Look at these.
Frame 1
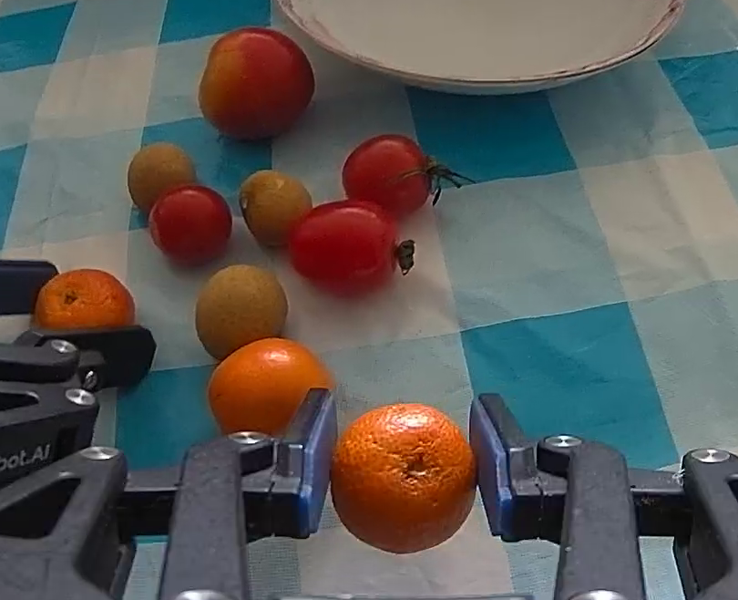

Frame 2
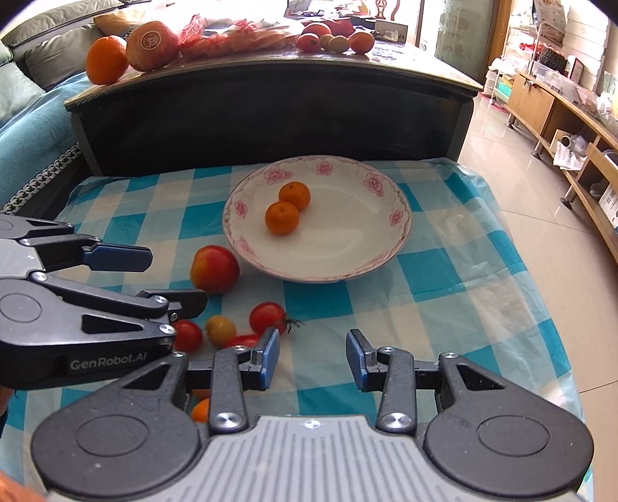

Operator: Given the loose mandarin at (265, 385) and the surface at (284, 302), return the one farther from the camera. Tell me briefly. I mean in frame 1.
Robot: The surface at (284, 302) is the farther one.
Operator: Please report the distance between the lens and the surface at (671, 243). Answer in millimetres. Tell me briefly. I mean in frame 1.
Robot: That's 211 mm.
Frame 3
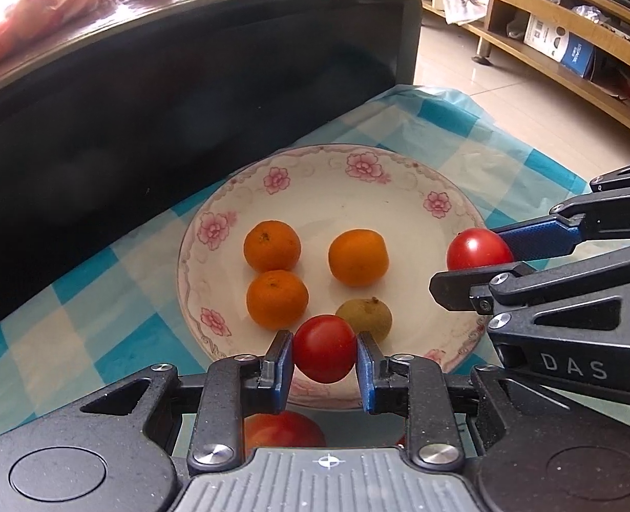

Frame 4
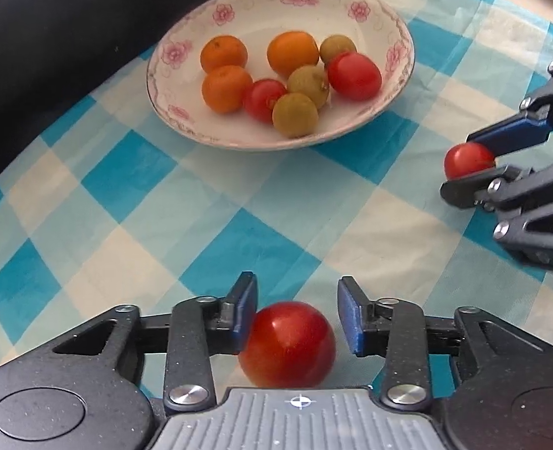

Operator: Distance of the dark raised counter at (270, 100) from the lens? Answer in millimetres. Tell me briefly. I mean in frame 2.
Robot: I'd estimate 303 mm.
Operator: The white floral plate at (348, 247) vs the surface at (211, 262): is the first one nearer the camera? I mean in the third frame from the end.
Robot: nope
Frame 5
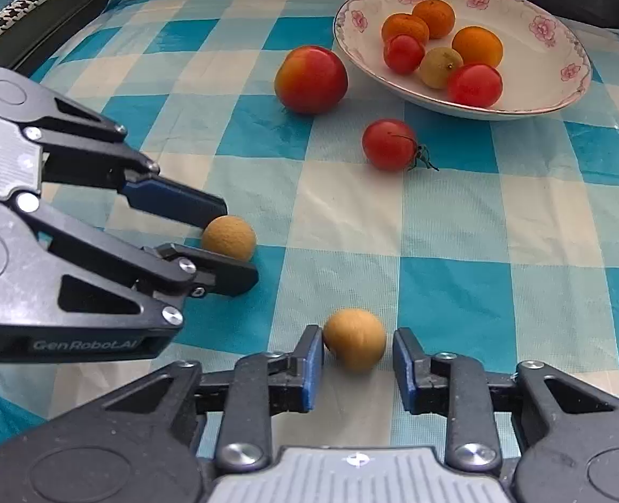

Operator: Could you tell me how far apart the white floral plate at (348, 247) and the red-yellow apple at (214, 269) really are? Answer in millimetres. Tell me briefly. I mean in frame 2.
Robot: I'd say 121 mm.
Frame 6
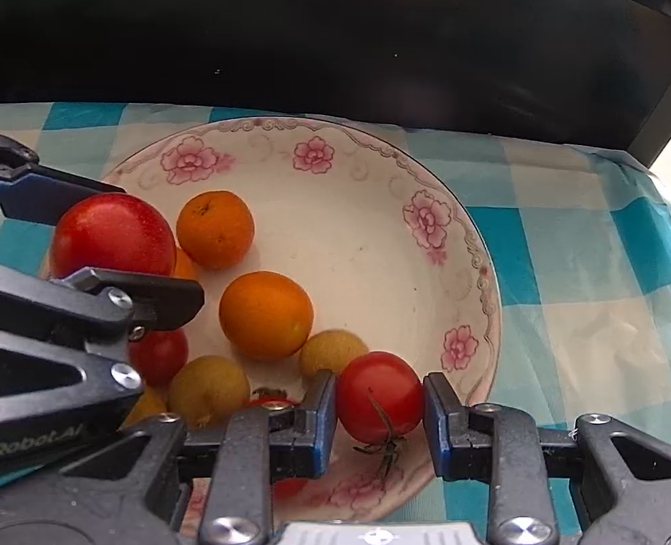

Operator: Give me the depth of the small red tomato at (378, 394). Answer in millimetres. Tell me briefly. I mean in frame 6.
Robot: Close to 132 mm.
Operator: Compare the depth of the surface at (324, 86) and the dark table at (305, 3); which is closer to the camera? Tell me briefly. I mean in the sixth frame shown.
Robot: The closer one is the dark table at (305, 3).
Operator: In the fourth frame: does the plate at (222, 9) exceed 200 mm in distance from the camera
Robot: yep
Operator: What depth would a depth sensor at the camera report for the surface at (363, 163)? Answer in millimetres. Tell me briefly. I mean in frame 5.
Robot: The surface at (363, 163) sits about 212 mm away.
